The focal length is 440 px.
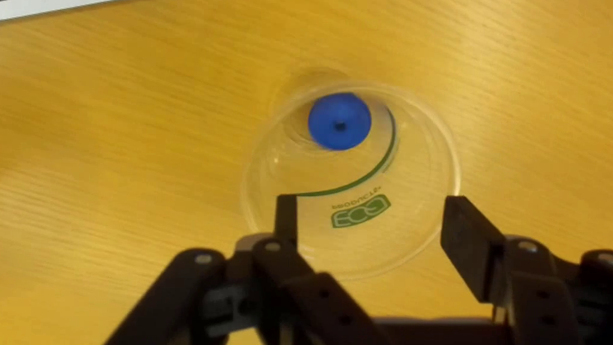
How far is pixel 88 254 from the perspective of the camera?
1.033 feet

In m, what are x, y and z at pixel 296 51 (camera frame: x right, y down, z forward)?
(-0.006, -0.074, 0.267)

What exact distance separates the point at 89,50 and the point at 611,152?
354mm

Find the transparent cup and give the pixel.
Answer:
[360, 211]

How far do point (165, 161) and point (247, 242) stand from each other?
0.576 ft

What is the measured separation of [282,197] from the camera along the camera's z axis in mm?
157

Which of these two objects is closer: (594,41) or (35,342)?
(594,41)

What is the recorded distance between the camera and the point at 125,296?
0.333m

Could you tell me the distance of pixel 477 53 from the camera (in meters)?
0.278

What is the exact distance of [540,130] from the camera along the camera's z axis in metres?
0.305

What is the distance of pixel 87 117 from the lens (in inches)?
10.72

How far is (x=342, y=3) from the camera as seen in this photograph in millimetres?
258

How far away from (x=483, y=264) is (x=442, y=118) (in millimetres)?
176

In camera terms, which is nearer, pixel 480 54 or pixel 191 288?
pixel 191 288

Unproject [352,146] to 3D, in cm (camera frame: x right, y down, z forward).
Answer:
(3.0, -1.7, 28.2)

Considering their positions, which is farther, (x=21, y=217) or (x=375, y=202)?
(x=21, y=217)

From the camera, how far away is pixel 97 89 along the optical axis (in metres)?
0.265

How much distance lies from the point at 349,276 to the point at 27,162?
240 millimetres
